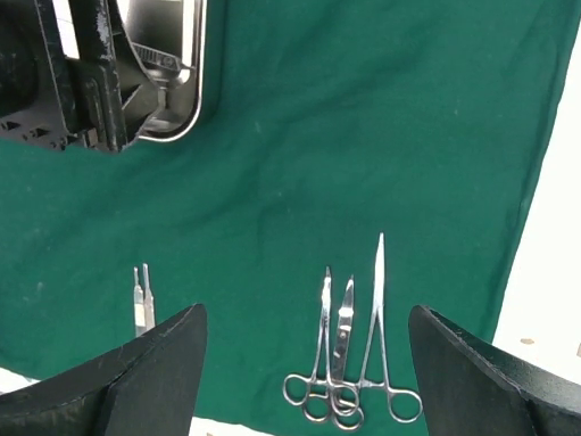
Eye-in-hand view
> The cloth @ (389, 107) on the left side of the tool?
nope
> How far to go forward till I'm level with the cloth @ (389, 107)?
18.3 centimeters in the pointing direction.
